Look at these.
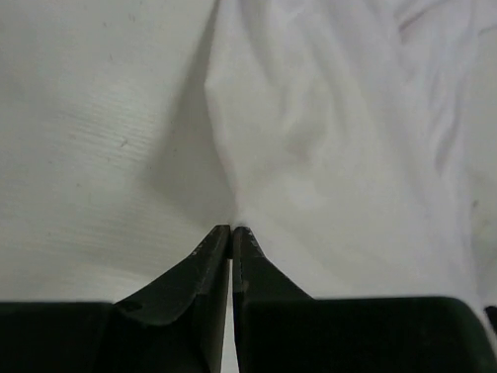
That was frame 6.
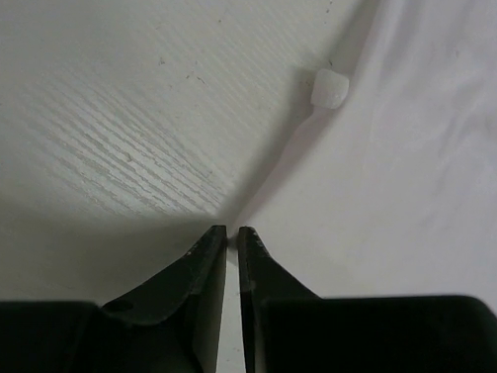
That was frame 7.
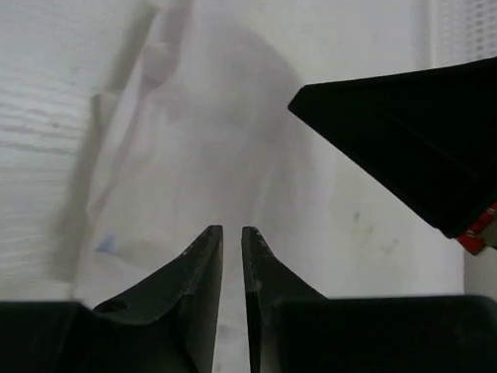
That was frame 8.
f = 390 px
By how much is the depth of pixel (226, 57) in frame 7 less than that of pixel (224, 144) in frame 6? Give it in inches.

3.4

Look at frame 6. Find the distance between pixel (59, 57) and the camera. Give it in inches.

7.3

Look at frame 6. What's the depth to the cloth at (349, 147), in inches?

11.6

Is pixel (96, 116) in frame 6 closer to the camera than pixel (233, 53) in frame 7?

no

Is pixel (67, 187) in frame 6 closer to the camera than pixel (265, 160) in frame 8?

yes

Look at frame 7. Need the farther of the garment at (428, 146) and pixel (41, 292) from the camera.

garment at (428, 146)

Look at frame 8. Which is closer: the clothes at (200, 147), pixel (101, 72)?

pixel (101, 72)

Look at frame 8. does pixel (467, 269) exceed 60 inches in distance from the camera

no

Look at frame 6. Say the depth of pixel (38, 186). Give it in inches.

7.1

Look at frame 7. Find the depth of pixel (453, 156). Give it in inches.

11.1

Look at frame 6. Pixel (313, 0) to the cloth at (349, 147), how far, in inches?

4.3

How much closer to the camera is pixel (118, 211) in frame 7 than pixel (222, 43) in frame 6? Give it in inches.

4.2

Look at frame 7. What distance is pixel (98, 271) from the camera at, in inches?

5.0

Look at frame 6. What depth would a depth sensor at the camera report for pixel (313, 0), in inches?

10.9

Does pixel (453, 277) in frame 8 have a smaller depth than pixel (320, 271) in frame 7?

no

